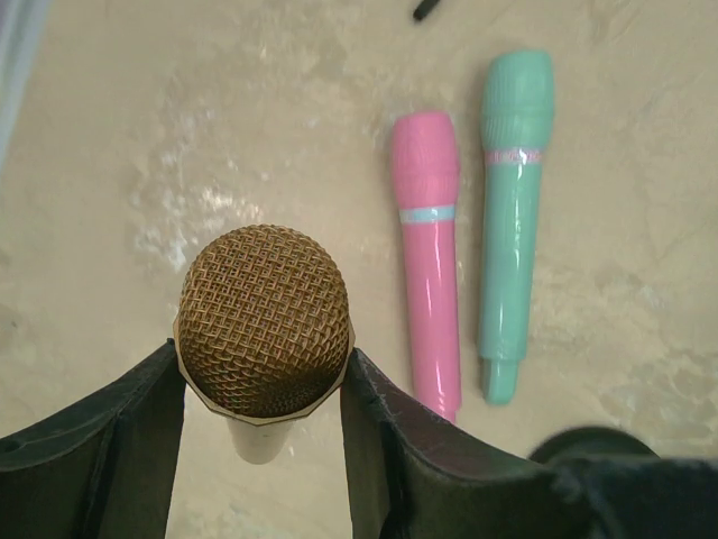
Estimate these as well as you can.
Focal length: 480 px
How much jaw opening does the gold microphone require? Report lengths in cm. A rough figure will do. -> 5 cm
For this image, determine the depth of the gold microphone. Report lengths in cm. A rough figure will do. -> 11 cm
